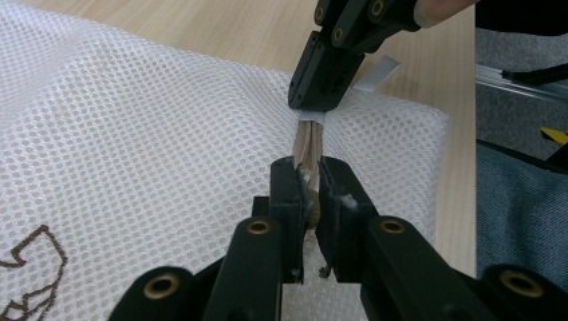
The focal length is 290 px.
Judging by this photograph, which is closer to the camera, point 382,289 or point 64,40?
point 382,289

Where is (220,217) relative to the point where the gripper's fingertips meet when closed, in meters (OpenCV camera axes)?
(-0.039, 0.019, 0.021)

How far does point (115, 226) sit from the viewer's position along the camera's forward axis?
131 millimetres

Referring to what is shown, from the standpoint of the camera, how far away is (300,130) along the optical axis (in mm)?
156

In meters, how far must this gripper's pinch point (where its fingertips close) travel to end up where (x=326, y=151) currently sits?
0.041

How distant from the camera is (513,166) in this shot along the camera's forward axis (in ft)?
0.730

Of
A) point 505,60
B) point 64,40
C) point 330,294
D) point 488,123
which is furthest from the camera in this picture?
point 505,60

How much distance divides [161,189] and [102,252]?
36mm

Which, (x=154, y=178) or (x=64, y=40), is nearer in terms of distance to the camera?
(x=154, y=178)

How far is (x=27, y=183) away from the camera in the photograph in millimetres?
137

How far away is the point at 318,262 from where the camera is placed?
0.124 metres

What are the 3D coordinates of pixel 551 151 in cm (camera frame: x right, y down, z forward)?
(97.1, -3.2, 104.9)

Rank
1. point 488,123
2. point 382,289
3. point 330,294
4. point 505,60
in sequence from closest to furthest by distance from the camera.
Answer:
point 382,289
point 330,294
point 488,123
point 505,60

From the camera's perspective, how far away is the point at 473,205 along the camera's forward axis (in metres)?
0.146

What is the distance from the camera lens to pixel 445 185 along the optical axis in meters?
0.150

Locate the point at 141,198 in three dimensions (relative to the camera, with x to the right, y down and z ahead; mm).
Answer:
(-68, 18, 137)

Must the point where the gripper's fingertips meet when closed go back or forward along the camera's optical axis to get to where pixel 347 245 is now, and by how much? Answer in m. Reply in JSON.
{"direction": "back", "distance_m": 0.039}

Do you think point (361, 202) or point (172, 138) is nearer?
point (361, 202)

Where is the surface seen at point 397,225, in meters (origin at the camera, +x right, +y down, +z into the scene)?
(0.027, 0.015, 0.069)

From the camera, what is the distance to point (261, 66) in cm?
18.4

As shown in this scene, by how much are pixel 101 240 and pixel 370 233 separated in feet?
0.391

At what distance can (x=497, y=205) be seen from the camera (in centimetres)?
20.7

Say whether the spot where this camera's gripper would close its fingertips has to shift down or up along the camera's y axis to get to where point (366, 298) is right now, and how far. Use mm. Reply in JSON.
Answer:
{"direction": "down", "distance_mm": 27}

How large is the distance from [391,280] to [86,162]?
0.150m

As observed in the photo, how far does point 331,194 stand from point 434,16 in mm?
75

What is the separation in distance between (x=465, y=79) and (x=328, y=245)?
16.8 centimetres

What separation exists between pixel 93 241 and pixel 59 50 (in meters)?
0.126
